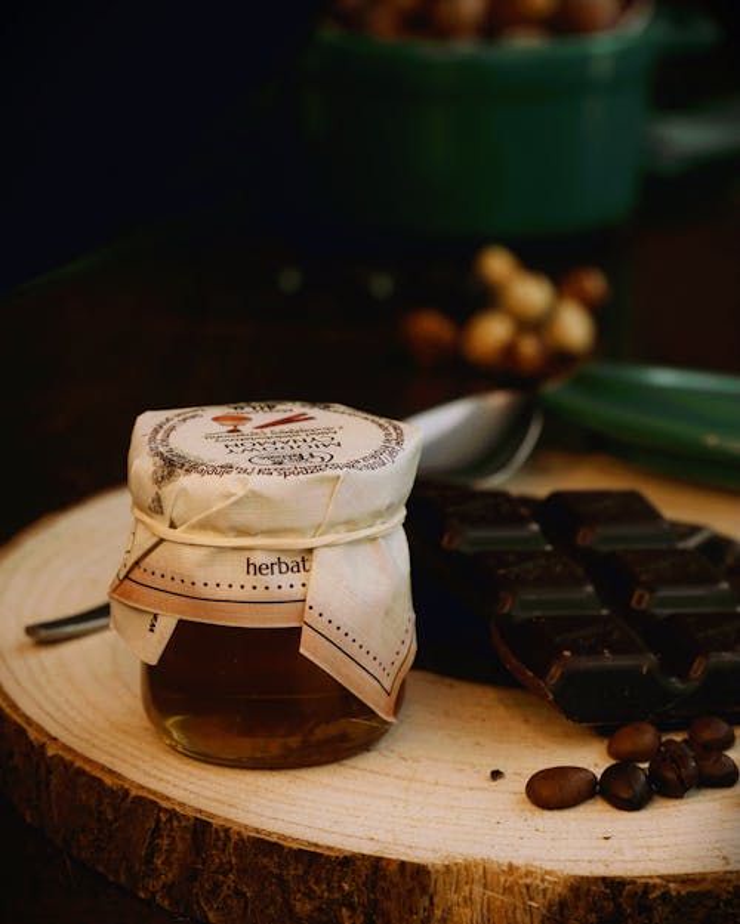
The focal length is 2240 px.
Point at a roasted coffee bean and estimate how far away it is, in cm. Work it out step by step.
Location: (561, 787)
Endpoints: (526, 791), (597, 782)
Apparent span = sqrt((597 - 526)^2 + (791 - 782)^2) = 72 px
Actual span ≈ 1.1 cm
Depth = focal length * actual span / apparent span = 2240 * 1.1 / 72 = 34.2 cm
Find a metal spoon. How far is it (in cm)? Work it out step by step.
Location: (478, 436)
Endpoints: (422, 451), (542, 420)
Apparent span = sqrt((542 - 422)^2 + (451 - 420)^2) = 124 px
Actual span ≈ 2.7 cm
Depth = focal length * actual span / apparent span = 2240 * 2.7 / 124 = 48.8 cm
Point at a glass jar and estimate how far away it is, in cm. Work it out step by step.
Location: (252, 700)
Endpoints: (142, 670), (382, 732)
Apparent span = sqrt((382 - 142)^2 + (732 - 670)^2) = 248 px
Actual span ≈ 4.0 cm
Depth = focal length * actual span / apparent span = 2240 * 4.0 / 248 = 36.1 cm
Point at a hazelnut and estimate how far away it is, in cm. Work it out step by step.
Location: (487, 337)
Endpoints: (471, 362), (502, 312)
Apparent span = sqrt((502 - 471)^2 + (362 - 312)^2) = 59 px
Actual span ≈ 1.7 cm
Depth = focal length * actual span / apparent span = 2240 * 1.7 / 59 = 64.5 cm
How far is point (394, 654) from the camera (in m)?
0.370
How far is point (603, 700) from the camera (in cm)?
37.0
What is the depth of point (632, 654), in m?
0.370
